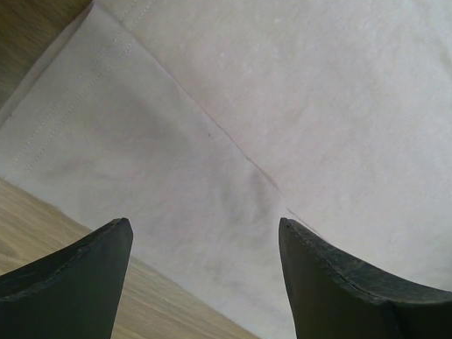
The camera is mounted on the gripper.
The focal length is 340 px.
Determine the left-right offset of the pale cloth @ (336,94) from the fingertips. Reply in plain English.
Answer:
Just about 84mm right.
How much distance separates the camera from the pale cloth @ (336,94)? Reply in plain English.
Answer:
Somewhere near 224mm.
